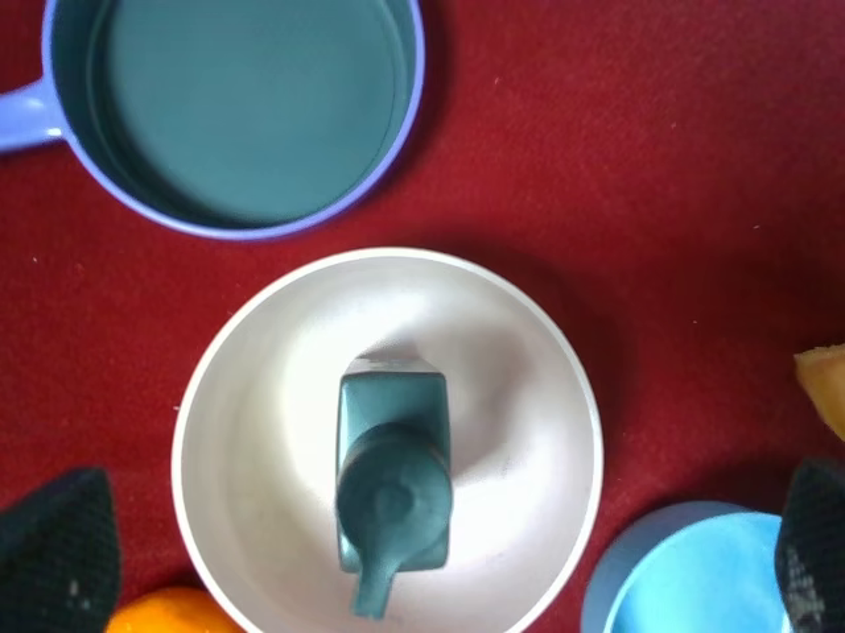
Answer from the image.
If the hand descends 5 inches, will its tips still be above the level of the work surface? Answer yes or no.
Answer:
Yes.
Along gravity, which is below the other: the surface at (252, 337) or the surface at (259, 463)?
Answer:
The surface at (259, 463) is lower.
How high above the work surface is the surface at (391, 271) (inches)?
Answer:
It's 1.4 inches up.
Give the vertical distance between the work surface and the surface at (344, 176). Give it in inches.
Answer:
Its height is 0.0 inches.
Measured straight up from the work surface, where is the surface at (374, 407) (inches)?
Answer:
Its height is 4.3 inches.
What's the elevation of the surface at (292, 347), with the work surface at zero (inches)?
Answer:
Its height is 0.6 inches.
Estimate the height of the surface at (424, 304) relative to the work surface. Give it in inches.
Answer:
It's 0.6 inches up.
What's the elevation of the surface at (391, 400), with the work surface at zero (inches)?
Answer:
Its height is 4.3 inches.
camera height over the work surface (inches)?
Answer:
It's 14.0 inches up.
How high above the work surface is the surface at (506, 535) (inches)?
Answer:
It's 1.0 inches up.
